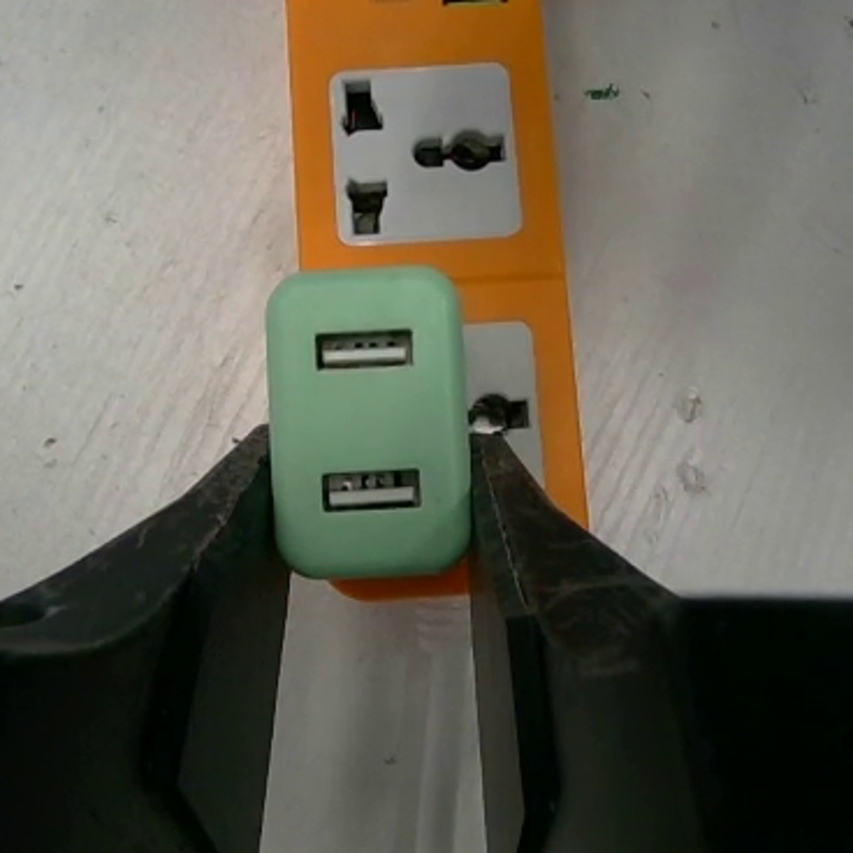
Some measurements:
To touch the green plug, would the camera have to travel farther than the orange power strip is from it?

no

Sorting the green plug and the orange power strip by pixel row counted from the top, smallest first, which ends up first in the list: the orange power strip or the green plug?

the orange power strip

